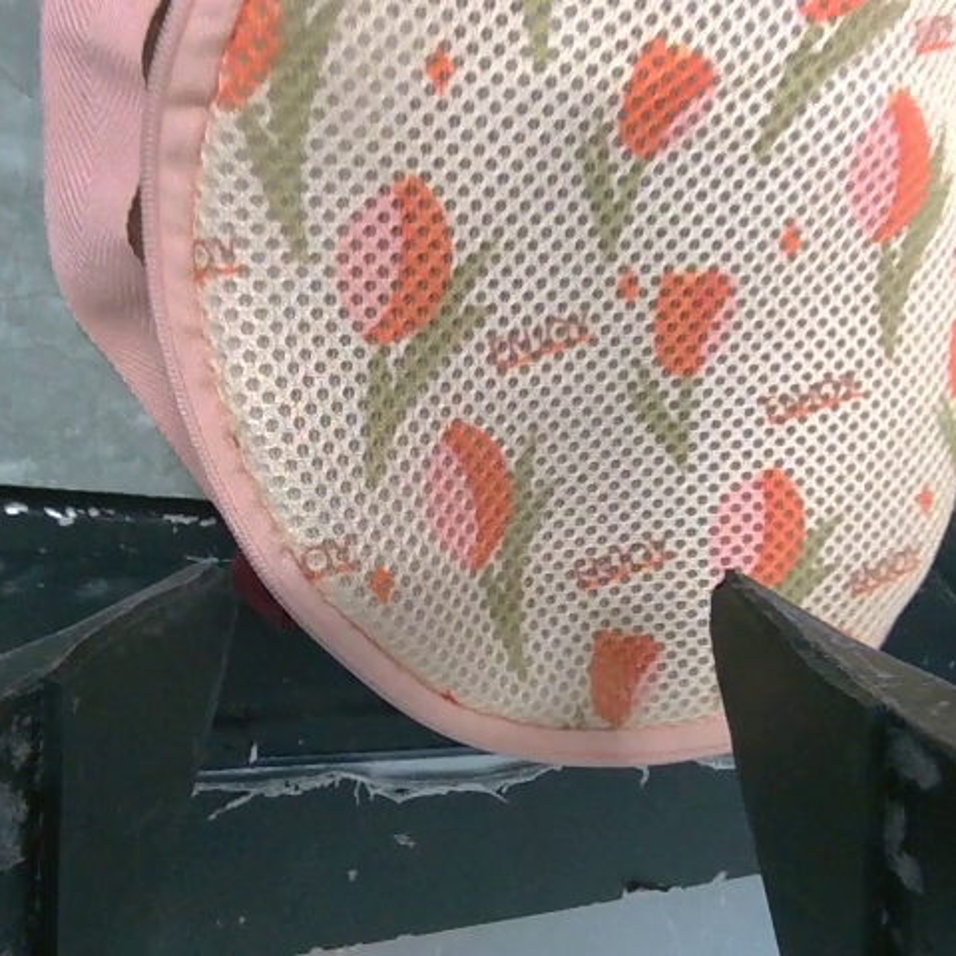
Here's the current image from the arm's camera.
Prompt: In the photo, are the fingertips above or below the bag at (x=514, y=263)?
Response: In the photo, the fingertips are below the bag at (x=514, y=263).

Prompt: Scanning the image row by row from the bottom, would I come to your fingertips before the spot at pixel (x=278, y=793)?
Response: No.

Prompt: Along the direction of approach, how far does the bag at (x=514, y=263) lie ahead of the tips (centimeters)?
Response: That'd be 5.3 cm.

